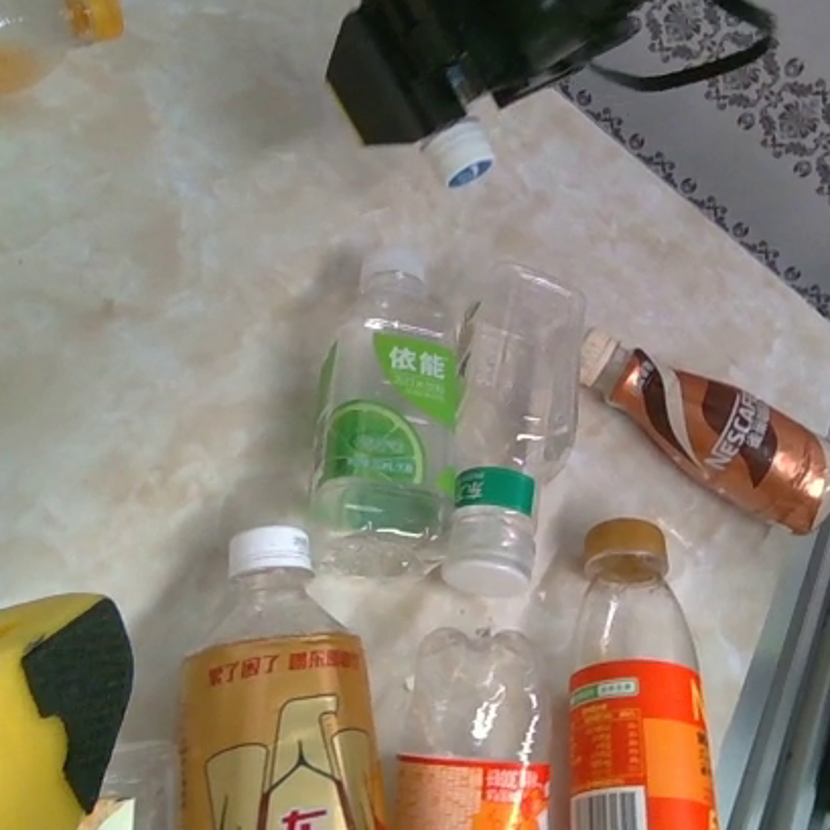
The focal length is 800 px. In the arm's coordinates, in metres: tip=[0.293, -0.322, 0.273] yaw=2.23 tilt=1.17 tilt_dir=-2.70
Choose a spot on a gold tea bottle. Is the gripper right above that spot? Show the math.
Gold tea bottle: pixel (277, 711)
Where the gripper would land: below the picture
Error right in the picture ≈ 0.009 m
Error up in the picture ≈ 0.034 m
Picture right, in the arm's axes = (cos(yaw), sin(yaw)) = (cos(2.23), sin(2.23)) = (-0.612, 0.790)
Picture up, in the arm's axes = (-sin(yaw), cos(yaw)) = (-0.790, -0.612)
Move = error right · picture right + error up · picture up = 0.009 · (-0.612, 0.790) + 0.034 · (-0.790, -0.612) = (-0.032, -0.014) m
Target = tip + move = (0.293, -0.322) + (-0.032, -0.014) = (0.261, -0.336) m
Distance to move = √((-0.032)² + (-0.014)²) = 0.035 m
Lined up (within 0.02 m)? 0.035 ≥ 0.02, so no
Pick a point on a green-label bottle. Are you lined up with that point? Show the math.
Green-label bottle: pixel (384, 435)
Where the gripper would land: below the picture
Error right in the picture ≈ 0.034 m
Error up in the picture ≈ 0.145 m
Picture right, in the arm's axes = (cos(yaw), sin(yaw)) = (cos(2.23), sin(2.23)) = (-0.612, 0.790)
Picture up, in the arm's axes = (-sin(yaw), cos(yaw)) = (-0.790, -0.612)
Move = error right · picture right + error up · picture up = 0.034 · (-0.612, 0.790) + 0.145 · (-0.790, -0.612) = (-0.135, -0.062) m
Target = tip + move = (0.293, -0.322) + (-0.135, -0.062) = (0.158, -0.384) m
Distance to move = √((-0.135)² + (-0.062)²) = 0.149 m
Lined up (within 0.02 m)? 0.149 ≥ 0.02, so no
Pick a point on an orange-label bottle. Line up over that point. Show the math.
Orange-label bottle: pixel (636, 711)
Where the gripper would land: below the picture
Error right in the picture ≈ 0.151 m
Error up in the picture ≈ 0.051 m
Picture right, in the arm's axes = (cos(yaw), sin(yaw)) = (cos(2.23), sin(2.23)) = (-0.612, 0.790)
Picture up, in the arm's axes = (-sin(yaw), cos(yaw)) = (-0.790, -0.612)
Move = error right · picture right + error up · picture up = 0.151 · (-0.612, 0.790) + 0.051 · (-0.790, -0.612) = (-0.133, 0.088) m
Target = tip + move = (0.293, -0.322) + (-0.133, 0.088) = (0.160, -0.234) m
Distance to move = √((-0.133)² + 0.088²) = 0.159 m
Lined up to begin with (within 0.02 m)? 0.159 ≥ 0.02, so no
